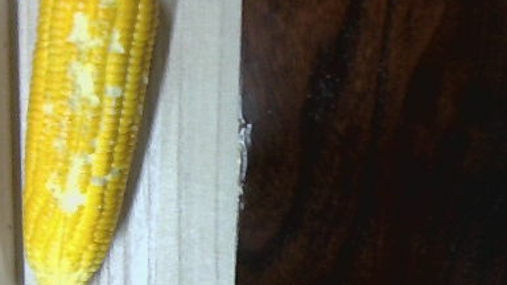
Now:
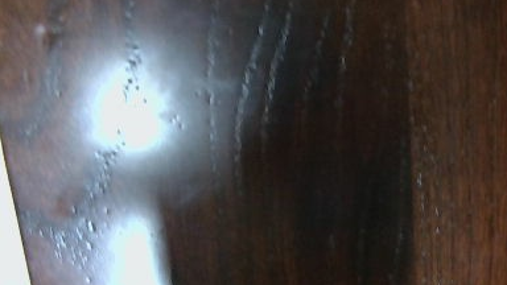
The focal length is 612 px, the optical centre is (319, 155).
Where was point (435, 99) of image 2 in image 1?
out of view
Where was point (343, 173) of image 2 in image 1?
out of view
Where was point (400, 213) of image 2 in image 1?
out of view
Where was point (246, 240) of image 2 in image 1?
out of view
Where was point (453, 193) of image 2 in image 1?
out of view
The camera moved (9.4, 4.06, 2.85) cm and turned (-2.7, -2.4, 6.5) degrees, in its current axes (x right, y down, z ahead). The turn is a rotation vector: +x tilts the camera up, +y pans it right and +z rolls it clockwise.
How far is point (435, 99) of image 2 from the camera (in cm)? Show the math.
Match in image 1: out of view, so can't triangulate
Estimated depth: about 21.9 cm
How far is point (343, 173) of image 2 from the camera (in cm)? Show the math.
Match in image 1: out of view, so can't triangulate
Estimated depth: about 22.4 cm
